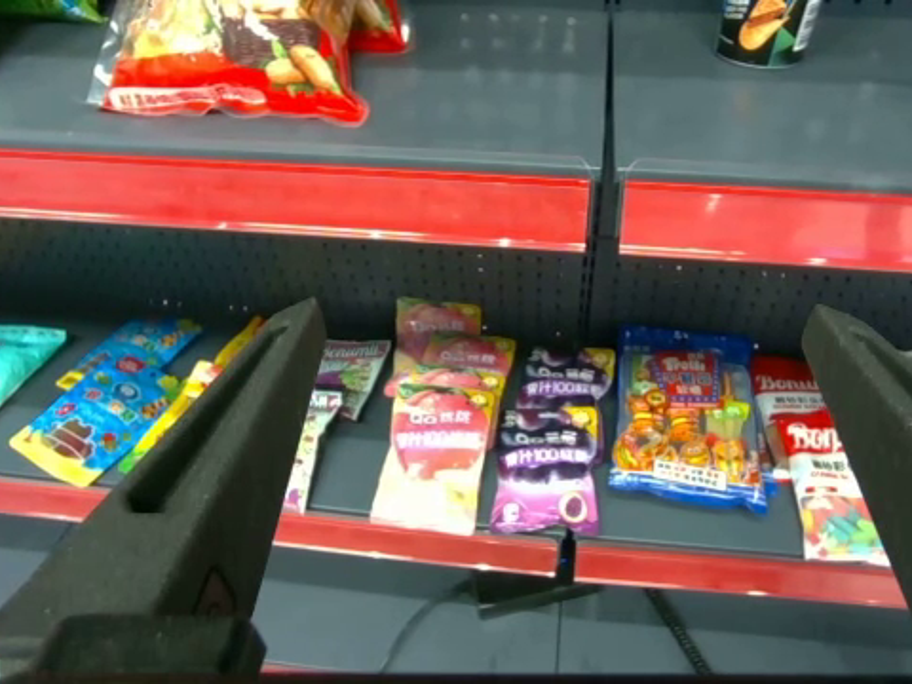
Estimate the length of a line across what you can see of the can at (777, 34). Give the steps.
Physical size ≈ 6.1 cm
Opposite edges: (719, 34), (810, 34)
Size in the image = 810 - 719 = 91 px
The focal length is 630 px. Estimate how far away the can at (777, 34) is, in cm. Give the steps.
Depth = focal length · physical size / size in the image = 630 · 6.1 / 91 = 42.2 cm
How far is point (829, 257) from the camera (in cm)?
34.0
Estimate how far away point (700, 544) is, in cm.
62.1
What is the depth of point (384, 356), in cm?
78.2
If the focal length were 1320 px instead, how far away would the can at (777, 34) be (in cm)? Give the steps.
Depth = focal length · physical size / size in the image = 1320 · 6.1 / 91 = 88.5 cm
